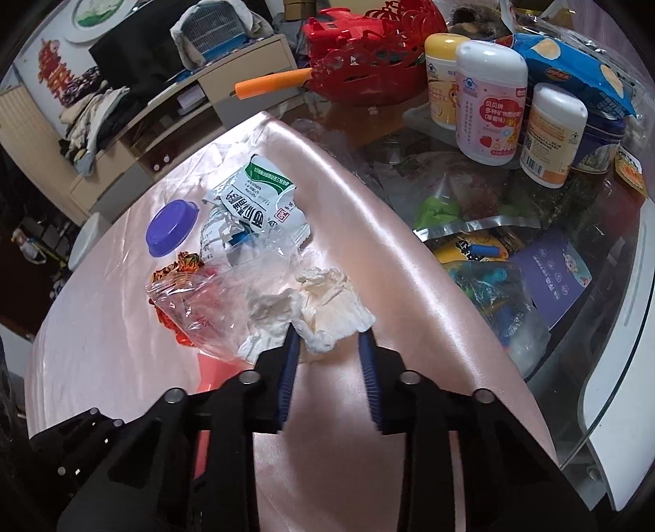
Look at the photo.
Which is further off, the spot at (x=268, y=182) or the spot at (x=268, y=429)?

the spot at (x=268, y=182)

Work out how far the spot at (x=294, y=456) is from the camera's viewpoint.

10.8 cm

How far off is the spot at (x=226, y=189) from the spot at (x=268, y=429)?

20.7 cm

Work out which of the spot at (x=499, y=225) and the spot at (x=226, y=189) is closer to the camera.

the spot at (x=226, y=189)

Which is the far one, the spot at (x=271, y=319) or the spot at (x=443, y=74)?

the spot at (x=443, y=74)

